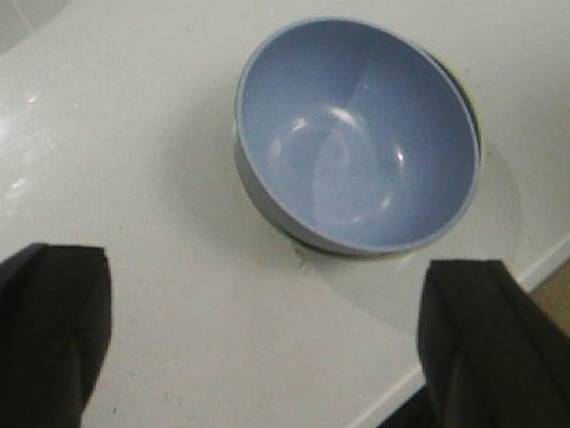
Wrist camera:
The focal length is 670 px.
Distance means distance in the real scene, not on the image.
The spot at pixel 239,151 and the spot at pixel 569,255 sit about 21.3 centimeters from each other.
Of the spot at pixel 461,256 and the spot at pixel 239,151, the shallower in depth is the spot at pixel 239,151.
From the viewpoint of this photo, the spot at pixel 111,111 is 41.7 centimeters away.
